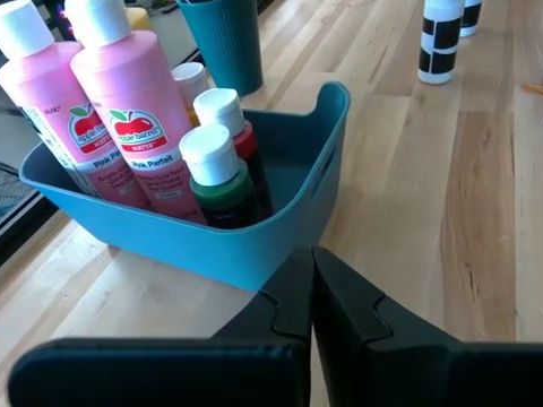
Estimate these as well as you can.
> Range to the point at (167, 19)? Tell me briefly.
It's about 141.7 inches away.
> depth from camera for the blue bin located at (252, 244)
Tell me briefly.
It's about 7.1 inches away.
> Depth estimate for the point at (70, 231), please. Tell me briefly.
Its depth is about 12.3 inches.
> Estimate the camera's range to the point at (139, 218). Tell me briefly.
It's about 7.9 inches away.
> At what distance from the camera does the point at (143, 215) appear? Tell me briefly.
It's roughly 7.7 inches from the lens.
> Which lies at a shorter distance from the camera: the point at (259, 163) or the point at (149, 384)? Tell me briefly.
The point at (149, 384) is nearer.
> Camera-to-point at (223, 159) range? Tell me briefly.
It's roughly 7.4 inches from the lens.
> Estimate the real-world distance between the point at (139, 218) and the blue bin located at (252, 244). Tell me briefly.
Just about 2.7 inches.
